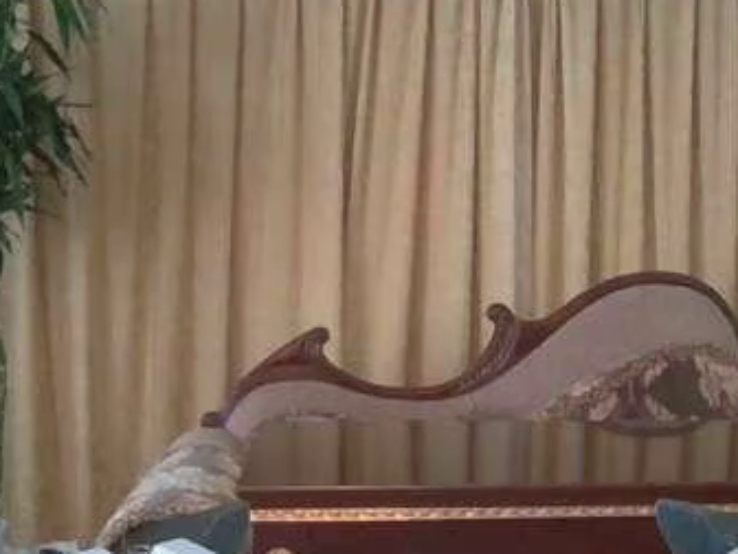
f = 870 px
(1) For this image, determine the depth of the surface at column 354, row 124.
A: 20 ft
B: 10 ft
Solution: B
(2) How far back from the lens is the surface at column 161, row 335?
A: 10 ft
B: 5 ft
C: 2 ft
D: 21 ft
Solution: A
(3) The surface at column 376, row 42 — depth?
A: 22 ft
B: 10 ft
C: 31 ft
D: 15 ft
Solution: B
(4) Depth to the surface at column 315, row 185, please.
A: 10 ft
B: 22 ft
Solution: A
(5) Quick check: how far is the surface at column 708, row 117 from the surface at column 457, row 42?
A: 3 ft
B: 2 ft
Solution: A
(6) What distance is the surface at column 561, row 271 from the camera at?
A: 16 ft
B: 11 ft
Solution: B
